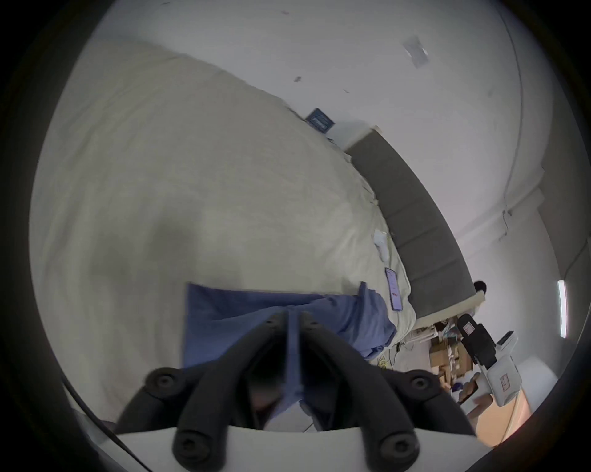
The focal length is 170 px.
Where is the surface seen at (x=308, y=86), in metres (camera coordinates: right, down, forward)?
(0.074, -0.886, 0.777)

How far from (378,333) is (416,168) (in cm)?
175.6

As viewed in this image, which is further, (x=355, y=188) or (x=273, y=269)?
(x=355, y=188)

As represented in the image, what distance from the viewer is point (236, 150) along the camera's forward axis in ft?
1.00

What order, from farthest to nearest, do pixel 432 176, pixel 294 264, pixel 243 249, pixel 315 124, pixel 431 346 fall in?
pixel 431 346
pixel 432 176
pixel 315 124
pixel 294 264
pixel 243 249

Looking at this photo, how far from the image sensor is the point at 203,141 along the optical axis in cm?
25.2

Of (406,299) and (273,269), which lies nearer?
(273,269)

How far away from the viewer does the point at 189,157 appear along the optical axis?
220 mm

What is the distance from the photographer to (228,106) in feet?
1.21

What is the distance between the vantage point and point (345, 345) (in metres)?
0.07

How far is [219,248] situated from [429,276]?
74.1 centimetres

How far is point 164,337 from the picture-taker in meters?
0.11

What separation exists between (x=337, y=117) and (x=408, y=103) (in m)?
0.58

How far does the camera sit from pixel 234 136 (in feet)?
1.06

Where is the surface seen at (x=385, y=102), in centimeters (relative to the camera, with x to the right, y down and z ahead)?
(62.0, -93.0, 86.5)

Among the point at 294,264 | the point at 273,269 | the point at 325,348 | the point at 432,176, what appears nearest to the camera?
the point at 325,348

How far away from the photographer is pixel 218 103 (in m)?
0.34

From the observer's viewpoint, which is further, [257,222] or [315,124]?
[315,124]

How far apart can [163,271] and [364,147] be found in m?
1.21

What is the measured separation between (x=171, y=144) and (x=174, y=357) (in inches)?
11.17

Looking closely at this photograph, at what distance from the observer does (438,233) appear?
57.4 cm

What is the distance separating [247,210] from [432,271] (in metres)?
0.71

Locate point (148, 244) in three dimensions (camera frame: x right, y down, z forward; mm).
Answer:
(-155, 8, 140)
